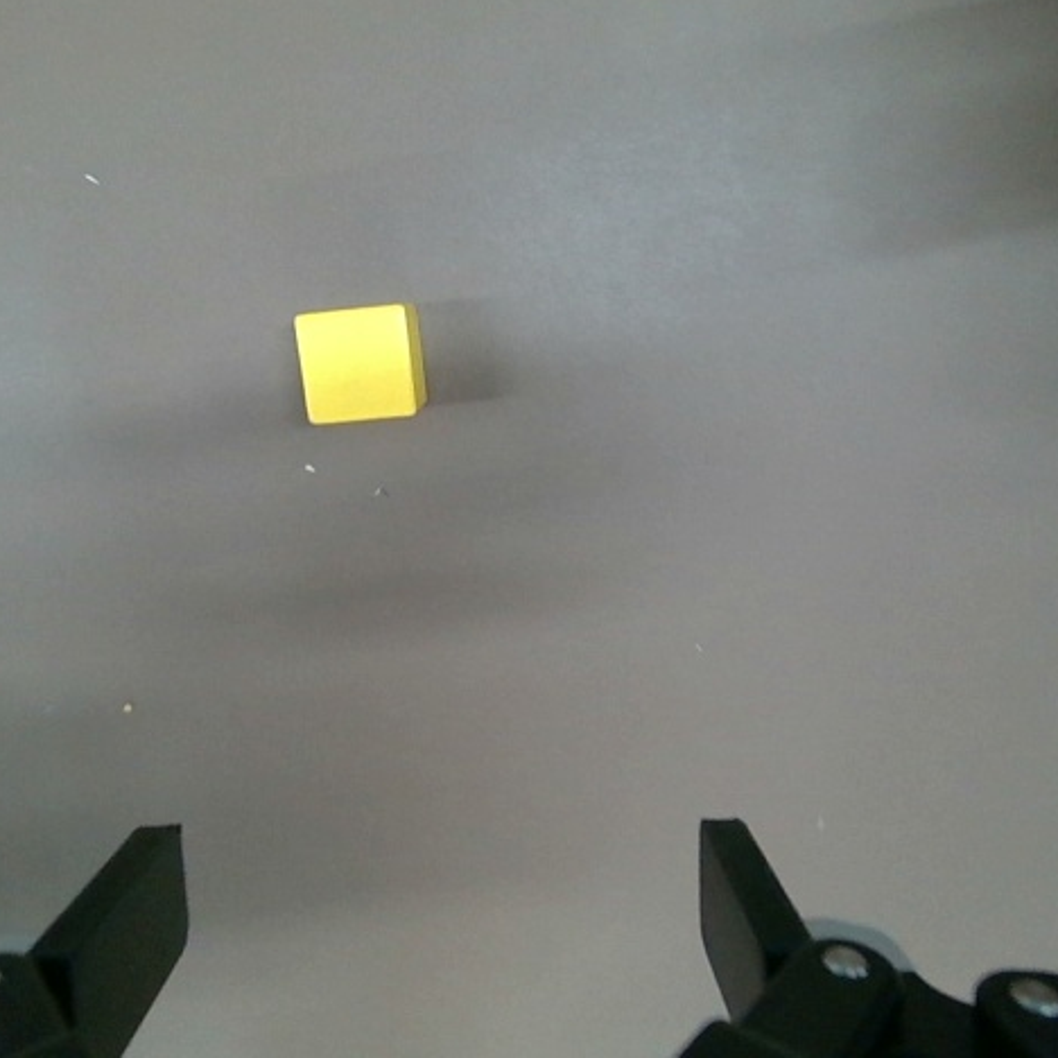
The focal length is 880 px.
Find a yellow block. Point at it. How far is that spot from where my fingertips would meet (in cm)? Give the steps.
Where the fingertips would meet: at (443, 837), depth ~ 16.4 cm
Yellow block: at (362, 362), depth ~ 38.8 cm
Ahead = object depth - fingertip depth = 38.8 - 16.4 = 22.4 cm
Right of the fingertips ~ -5.0 cm
Down from the fingertips ~ -12.9 cm
Straight-line distance = sqrt(ahead**2 + right**2 + down**2) = sqrt(22.4**2 + (-5.0)**2 + (-12.9)**2) = 26.3 cm
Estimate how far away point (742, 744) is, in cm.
48.2
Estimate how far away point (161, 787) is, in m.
0.49
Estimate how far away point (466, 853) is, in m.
0.50
